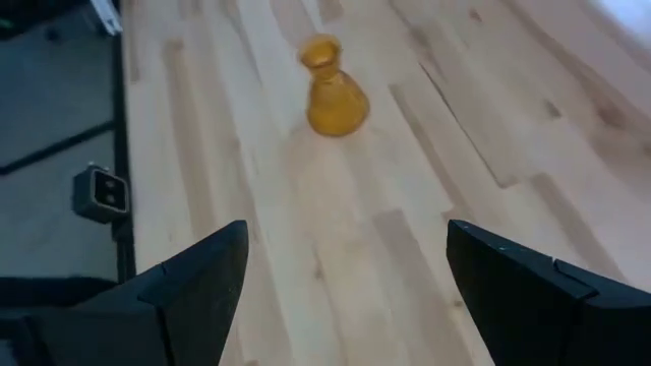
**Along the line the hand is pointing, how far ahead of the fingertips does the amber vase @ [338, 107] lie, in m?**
0.243 m

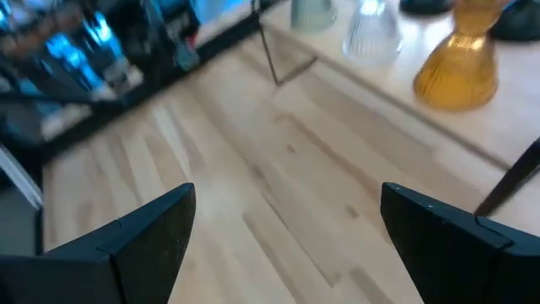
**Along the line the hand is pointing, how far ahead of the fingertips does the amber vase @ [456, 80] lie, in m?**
0.151 m

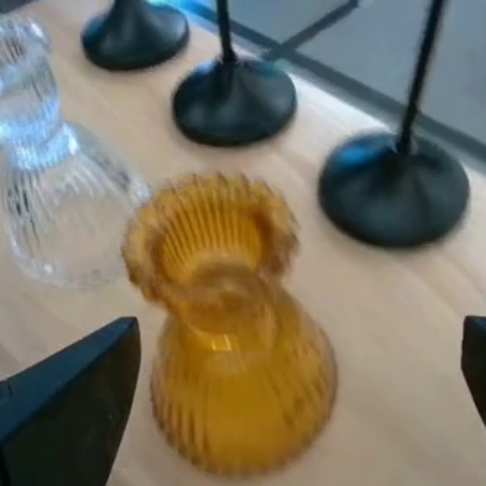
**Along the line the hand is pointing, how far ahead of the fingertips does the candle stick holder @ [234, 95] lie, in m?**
0.160 m

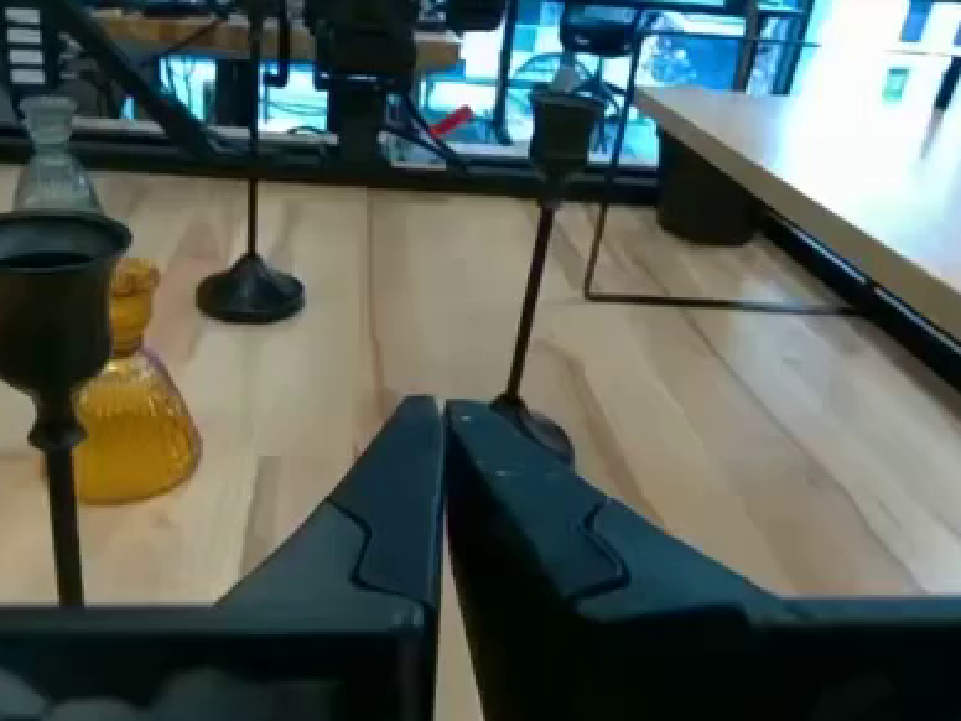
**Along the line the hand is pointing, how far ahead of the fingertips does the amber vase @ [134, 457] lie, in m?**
0.197 m

